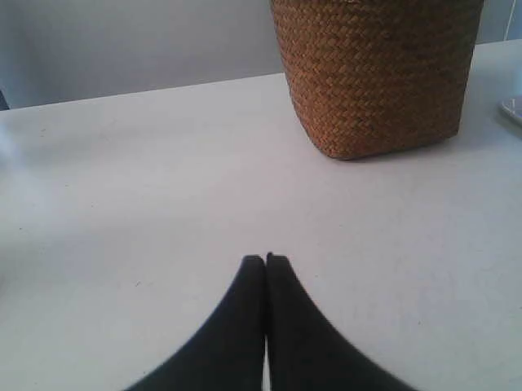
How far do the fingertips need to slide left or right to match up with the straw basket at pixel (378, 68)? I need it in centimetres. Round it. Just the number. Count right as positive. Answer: 11
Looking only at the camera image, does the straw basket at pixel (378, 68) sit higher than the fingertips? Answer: yes
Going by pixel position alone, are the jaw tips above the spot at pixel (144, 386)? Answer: yes
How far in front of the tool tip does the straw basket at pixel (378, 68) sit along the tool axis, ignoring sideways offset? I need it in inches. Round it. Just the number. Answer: 11
